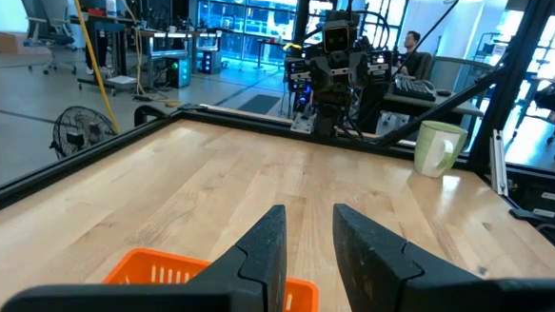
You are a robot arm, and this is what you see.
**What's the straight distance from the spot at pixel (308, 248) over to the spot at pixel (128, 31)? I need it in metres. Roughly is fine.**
4.6

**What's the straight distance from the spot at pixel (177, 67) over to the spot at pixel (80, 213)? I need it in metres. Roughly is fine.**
4.7

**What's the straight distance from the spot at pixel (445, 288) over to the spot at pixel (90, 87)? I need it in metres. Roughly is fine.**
5.1

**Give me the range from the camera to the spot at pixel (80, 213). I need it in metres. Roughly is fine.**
0.4

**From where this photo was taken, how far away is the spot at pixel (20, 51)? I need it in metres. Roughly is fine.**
4.8

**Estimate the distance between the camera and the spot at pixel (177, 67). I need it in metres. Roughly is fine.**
4.6

